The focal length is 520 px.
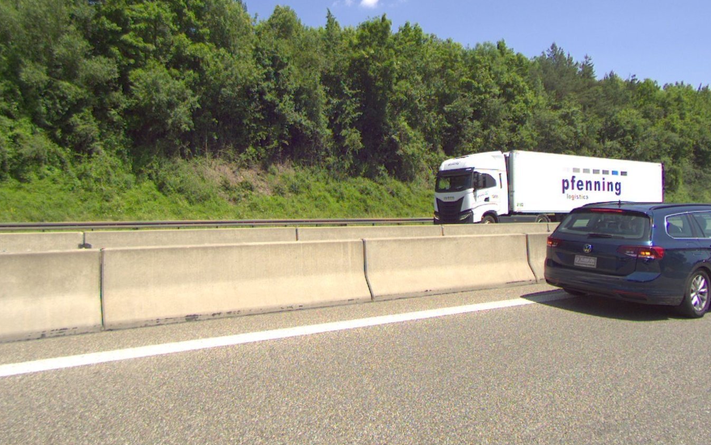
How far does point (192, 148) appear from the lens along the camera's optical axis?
36.7m

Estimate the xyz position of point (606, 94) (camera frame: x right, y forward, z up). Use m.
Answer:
(32.42, 69.25, 16.04)

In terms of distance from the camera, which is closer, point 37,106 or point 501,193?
point 501,193

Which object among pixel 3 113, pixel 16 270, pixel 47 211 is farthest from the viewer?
pixel 3 113

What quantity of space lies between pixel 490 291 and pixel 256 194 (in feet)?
89.5

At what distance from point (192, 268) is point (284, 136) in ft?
109

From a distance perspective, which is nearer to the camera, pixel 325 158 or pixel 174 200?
pixel 174 200

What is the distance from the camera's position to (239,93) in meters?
39.4

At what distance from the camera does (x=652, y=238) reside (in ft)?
22.1

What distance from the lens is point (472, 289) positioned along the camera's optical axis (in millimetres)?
8106

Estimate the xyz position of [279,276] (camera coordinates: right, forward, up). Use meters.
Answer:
(-0.99, 6.67, -0.66)

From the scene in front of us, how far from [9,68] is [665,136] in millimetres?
69572

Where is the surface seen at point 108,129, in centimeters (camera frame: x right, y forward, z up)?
(-1628, 3271, 583)

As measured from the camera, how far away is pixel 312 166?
40.6 metres

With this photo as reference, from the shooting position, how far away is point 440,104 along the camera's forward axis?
160 feet

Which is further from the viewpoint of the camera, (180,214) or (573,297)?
(180,214)

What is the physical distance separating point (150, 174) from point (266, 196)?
7517mm

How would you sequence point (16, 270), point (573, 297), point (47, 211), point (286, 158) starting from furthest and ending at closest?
point (286, 158) → point (47, 211) → point (573, 297) → point (16, 270)

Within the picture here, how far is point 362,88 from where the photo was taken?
4381 cm

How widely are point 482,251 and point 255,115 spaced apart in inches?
1291

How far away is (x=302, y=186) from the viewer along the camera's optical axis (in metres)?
37.2

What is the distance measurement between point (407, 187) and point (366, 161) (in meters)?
4.18

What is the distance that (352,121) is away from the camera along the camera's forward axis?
43490 millimetres
